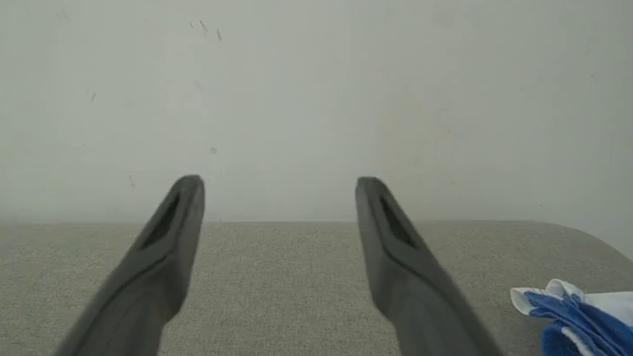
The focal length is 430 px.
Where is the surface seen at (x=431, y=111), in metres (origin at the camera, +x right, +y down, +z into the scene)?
(0.141, -0.082, 0.539)

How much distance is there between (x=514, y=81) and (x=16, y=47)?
616 millimetres

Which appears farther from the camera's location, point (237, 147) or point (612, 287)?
point (237, 147)

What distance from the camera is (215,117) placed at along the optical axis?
0.543m

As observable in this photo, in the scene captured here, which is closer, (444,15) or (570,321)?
(570,321)

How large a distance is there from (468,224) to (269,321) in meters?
0.253

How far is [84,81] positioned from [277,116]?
0.826 feet

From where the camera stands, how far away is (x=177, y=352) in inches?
12.01

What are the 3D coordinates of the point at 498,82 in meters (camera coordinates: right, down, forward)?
(0.216, -0.114, 0.523)

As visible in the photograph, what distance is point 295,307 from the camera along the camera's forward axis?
0.349 meters

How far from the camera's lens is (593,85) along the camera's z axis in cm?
52.5

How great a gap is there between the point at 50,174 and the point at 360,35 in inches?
18.32

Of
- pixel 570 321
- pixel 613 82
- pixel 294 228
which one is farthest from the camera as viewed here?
pixel 613 82

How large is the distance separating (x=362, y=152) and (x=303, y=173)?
0.270 ft

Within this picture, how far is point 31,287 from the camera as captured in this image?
1.199 feet

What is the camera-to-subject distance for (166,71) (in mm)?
515

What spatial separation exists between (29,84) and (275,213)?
0.368m

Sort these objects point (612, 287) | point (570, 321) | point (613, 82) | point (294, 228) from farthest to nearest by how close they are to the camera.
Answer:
point (613, 82) > point (294, 228) > point (612, 287) > point (570, 321)

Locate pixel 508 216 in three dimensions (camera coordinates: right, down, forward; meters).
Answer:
(0.253, 0.049, 0.599)

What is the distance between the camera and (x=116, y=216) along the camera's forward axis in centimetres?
61.2

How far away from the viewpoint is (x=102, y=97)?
53.1 centimetres

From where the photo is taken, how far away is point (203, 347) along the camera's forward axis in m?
0.310

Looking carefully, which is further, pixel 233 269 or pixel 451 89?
pixel 451 89
